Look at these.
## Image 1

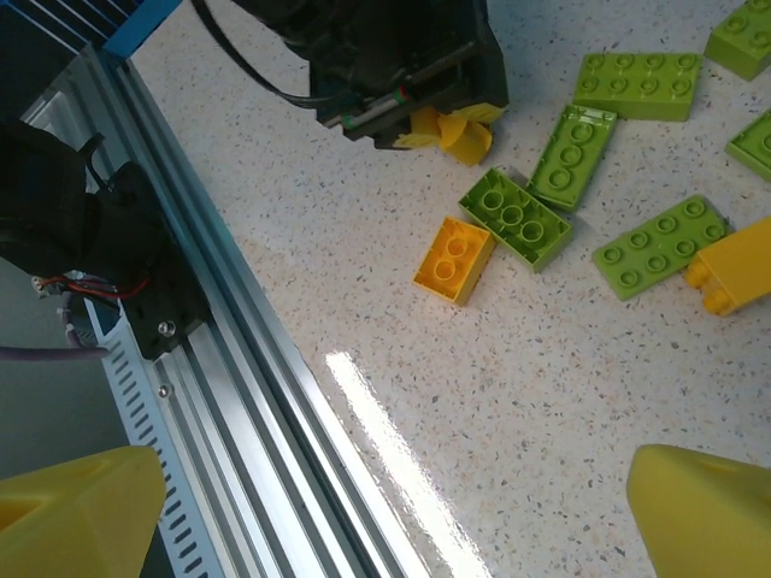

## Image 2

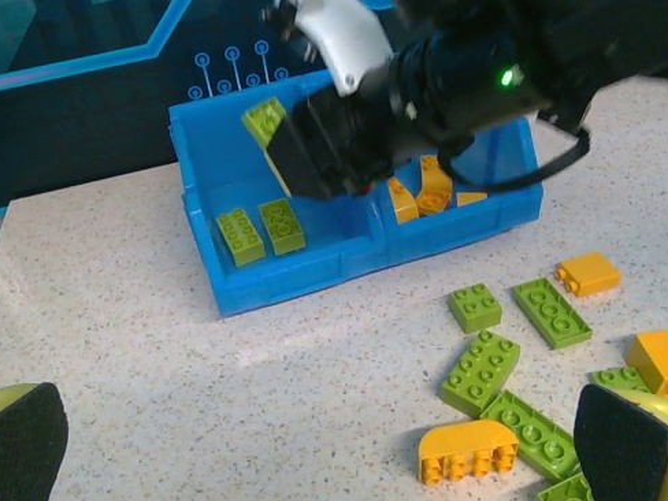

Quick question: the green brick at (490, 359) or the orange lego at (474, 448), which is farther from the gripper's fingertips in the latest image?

The green brick.

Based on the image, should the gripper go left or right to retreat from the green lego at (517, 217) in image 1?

Left.

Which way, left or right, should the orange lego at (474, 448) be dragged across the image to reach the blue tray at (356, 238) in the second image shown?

Left.

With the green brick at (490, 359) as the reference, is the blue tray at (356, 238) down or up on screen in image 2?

Up.

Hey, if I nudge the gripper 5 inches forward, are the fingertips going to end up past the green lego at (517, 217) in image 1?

Nope.

